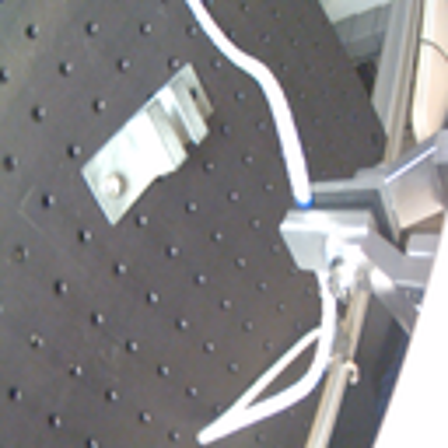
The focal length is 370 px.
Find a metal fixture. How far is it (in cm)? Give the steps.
Location: (152, 145)
Edge pixels: (95, 202), (204, 93)
Size in pixels = √((204 - 95)² + (202 - 93)²) = 154 px
True size ≈ 8.9 cm
Distance = focal length × true size / size in pixels = 370 × 8.9 / 154 = 21.4 cm
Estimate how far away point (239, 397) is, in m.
0.253
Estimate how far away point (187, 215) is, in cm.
23.0
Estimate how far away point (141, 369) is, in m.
0.208
